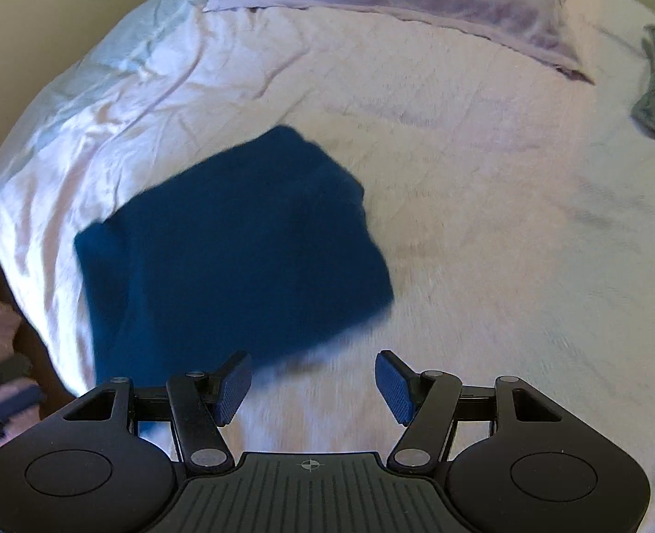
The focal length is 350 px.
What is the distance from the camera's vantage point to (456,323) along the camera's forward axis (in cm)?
26.6

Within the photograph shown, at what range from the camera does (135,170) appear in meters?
0.404

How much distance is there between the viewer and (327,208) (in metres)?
0.269

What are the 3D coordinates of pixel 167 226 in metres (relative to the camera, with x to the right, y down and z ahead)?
(-0.147, -0.037, 0.294)

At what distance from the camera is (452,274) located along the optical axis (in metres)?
0.286

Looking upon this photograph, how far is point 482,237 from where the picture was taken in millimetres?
298

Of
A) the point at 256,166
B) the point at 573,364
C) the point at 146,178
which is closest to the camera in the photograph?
the point at 573,364

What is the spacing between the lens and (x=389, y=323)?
27.4cm

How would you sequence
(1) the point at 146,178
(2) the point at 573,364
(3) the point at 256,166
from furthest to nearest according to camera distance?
(1) the point at 146,178 > (3) the point at 256,166 > (2) the point at 573,364

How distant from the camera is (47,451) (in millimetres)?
44

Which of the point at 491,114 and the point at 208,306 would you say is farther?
the point at 491,114

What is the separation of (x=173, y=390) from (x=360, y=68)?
48.1 cm

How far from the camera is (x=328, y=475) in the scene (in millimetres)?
53

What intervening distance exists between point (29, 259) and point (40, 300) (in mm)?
94

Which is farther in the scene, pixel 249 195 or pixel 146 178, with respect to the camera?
pixel 146 178

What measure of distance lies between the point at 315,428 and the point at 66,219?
43.4 cm

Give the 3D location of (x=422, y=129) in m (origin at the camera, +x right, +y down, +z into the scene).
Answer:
(0.112, -0.160, 0.374)

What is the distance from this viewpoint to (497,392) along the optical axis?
80 millimetres

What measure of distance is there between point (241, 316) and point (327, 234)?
90mm

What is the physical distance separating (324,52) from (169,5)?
574 mm

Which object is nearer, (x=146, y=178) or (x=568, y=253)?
(x=568, y=253)

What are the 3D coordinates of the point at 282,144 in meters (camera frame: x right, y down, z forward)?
(-0.042, -0.116, 0.315)

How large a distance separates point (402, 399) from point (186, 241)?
0.241 m
